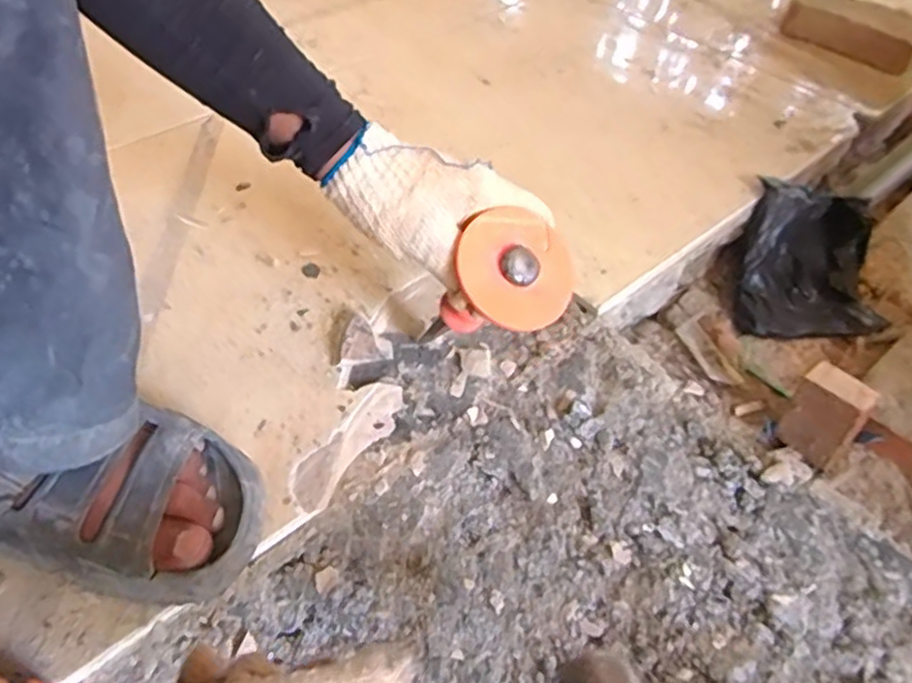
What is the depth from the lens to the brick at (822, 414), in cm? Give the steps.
Opposite edges: (858, 379), (805, 459)
Actual span across the line of sight ≈ 8.0 cm
Span in pixels = sqrt((858 - 805)^2 + (459 - 379)^2) = 96 px
Focal length ≈ 690 px
Distance = focal length * actual span / span in pixels = 690 * 8.0 / 96 = 57.5 cm
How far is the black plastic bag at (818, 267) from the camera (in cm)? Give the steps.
Opposite edges: (776, 178), (776, 339)
Actual span across the line of sight ≈ 16.1 cm
Span in pixels = 339 - 178 = 161 px
Distance = focal length * actual span / span in pixels = 690 * 16.1 / 161 = 69.0 cm
